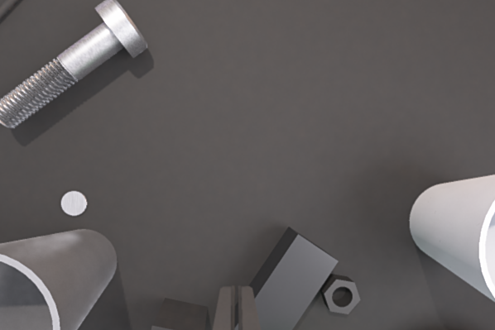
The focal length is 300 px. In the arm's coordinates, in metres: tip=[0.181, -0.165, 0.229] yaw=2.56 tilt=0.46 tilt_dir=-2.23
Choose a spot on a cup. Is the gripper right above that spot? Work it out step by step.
Cup: at (462, 231)
Where the gripper would land: (228, 219)
Offset right in the image ≈ 0.140 m
Offset up in the image ≈ 0.001 m
Image right, in the arm's axes = (cos(yaw), sin(yaw)) = (cos(2.56), sin(2.56)) = (-0.836, 0.549)
Image up, in the arm's axes = (-sin(yaw), cos(yaw)) = (-0.549, -0.836)
Move = offset right × image right + offset up × image up = 0.140 × (-0.836, 0.549) + 0.001 × (-0.549, -0.836) = (-0.118, 0.076) m
New position = tip + move = (0.181, -0.165) + (-0.118, 0.076) = (0.063, -0.089) m
Length of the move = √((-0.118)² + 0.076²) = 0.140 m
Lined up (within 0.02 m)? 0.140 ≥ 0.02, so no
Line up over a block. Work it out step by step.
Block: at (287, 286)
Where the gripper would land: (228, 219)
Offset right in the image ≈ 0.041 m
Offset up in the image ≈ -0.045 m
Image right, in the arm's axes = (cos(yaw), sin(yaw)) = (cos(2.56), sin(2.56)) = (-0.836, 0.549)
Image up, in the arm's axes = (-sin(yaw), cos(yaw)) = (-0.549, -0.836)
Move = offset right × image right + offset up × image up = 0.041 × (-0.836, 0.549) + (-0.045) × (-0.549, -0.836) = (-0.010, 0.060) m
New position = tip + move = (0.181, -0.165) + (-0.010, 0.060) = (0.171, -0.105) m
Length of the move = √((-0.010)² + 0.060²) = 0.061 m
Lined up before the move (within 0.02 m)? 0.061 ≥ 0.02, so no
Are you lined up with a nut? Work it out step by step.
Nut: at (346, 299)
Where the gripper would land: (228, 219)
Offset right in the image ≈ 0.095 m
Offset up in the image ≈ -0.066 m
Image right, in the arm's axes = (cos(yaw), sin(yaw)) = (cos(2.56), sin(2.56)) = (-0.836, 0.549)
Image up, in the arm's axes = (-sin(yaw), cos(yaw)) = (-0.549, -0.836)
Move = offset right × image right + offset up × image up = 0.095 × (-0.836, 0.549) + (-0.066) × (-0.549, -0.836) = (-0.043, 0.107) m
New position = tip + move = (0.181, -0.165) + (-0.043, 0.107) = (0.138, -0.058) m
Length of the move = √((-0.043)² + 0.107²) = 0.115 m
Lined up (within 0.02 m)? 0.115 ≥ 0.02, so no
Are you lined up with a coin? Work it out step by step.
Coin: at (74, 203)
Where the gripper would land: (228, 219)
Offset right in the image ≈ -0.119 m
Offset up in the image ≈ 0.015 m
Image right, in the arm's axes = (cos(yaw), sin(yaw)) = (cos(2.56), sin(2.56)) = (-0.836, 0.549)
Image up, in the arm's axes = (-sin(yaw), cos(yaw)) = (-0.549, -0.836)
Move = offset right × image right + offset up × image up = -0.119 × (-0.836, 0.549) + 0.015 × (-0.549, -0.836) = (0.091, -0.078) m
New position = tip + move = (0.181, -0.165) + (0.091, -0.078) = (0.272, -0.243) m
Length of the move = √(0.091² + (-0.078)²) = 0.120 m
Lined up (within 0.02 m)? 0.120 ≥ 0.02, so no
